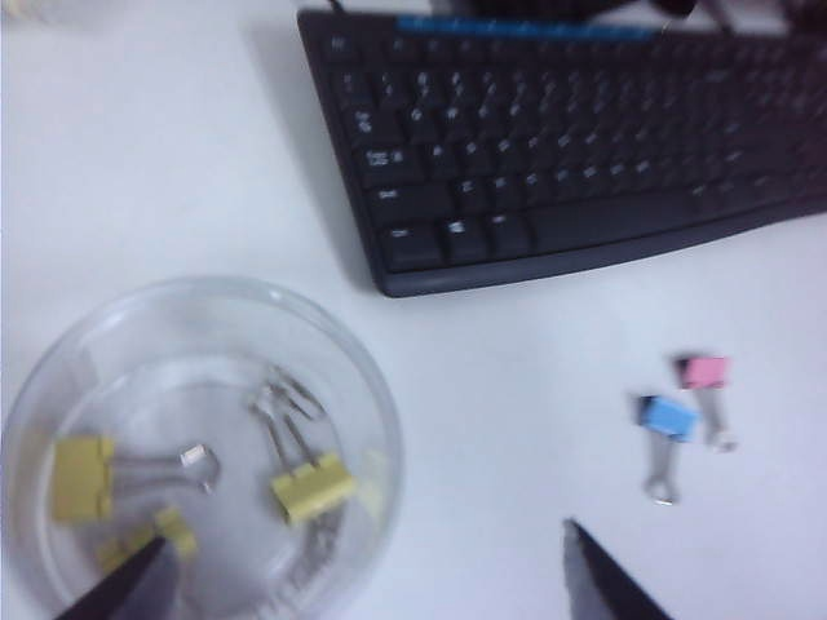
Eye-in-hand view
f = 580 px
**Question:** Could you tell me how far to the left or right the yellow clip at (82, 472) is from the fingers?
**Answer:** Should be 0.103 metres left.

**Question:** how far in front of the tool tip is the yellow clip at (82, 472), along the approach
**Answer:** About 0.077 metres, forward only.

